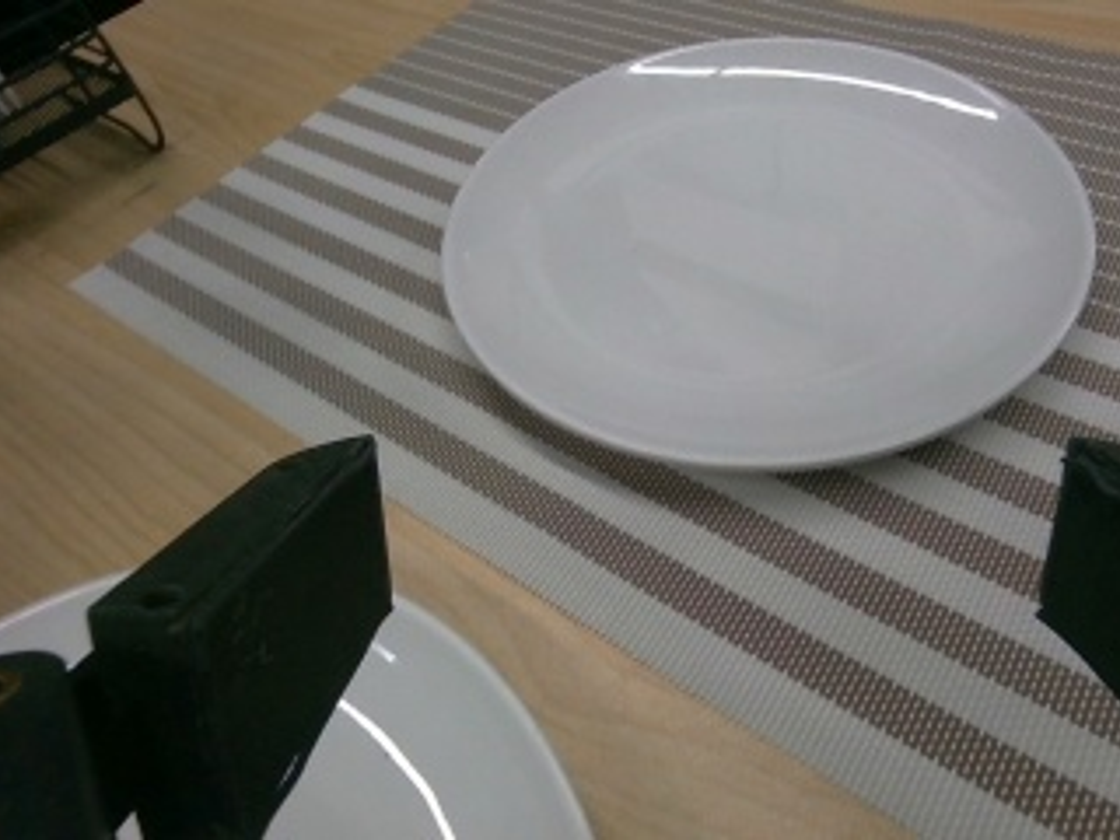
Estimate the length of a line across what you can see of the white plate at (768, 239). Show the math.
True span ≈ 19.6 cm
Edges: (442, 253), (1093, 253)
Span in pixels = 1093 − 442 = 651 px
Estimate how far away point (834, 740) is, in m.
0.165
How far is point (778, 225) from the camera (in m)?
0.258
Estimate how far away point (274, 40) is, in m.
0.389
